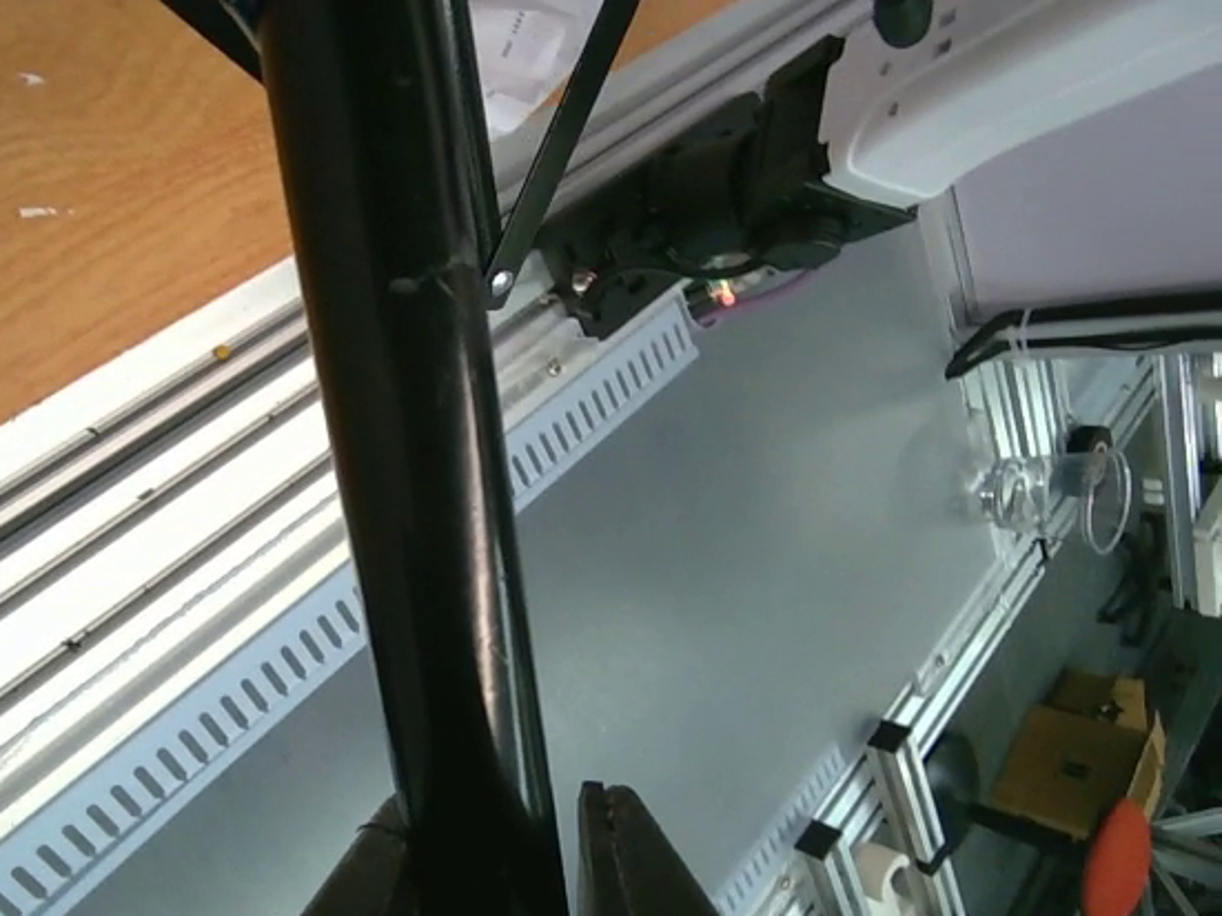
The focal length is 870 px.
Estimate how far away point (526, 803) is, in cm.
7.8
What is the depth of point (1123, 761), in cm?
285.3
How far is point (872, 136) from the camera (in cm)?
34.2
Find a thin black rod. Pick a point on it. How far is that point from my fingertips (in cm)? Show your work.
Where the fingertips would meet: at (511, 833), depth ≈ 9.5 cm
Thin black rod: at (371, 138), depth ≈ 6.4 cm
Forward = object depth - fingertip depth = 6.4 - 9.5 = -3.1 cm
Right of the fingertips ≈ -1.1 cm
Down from the fingertips ≈ -6.2 cm
Total distance = √(forward² + right² + down²) = √((-3.1)² + (-1.1)² + (-6.2)²) = 7.0 cm
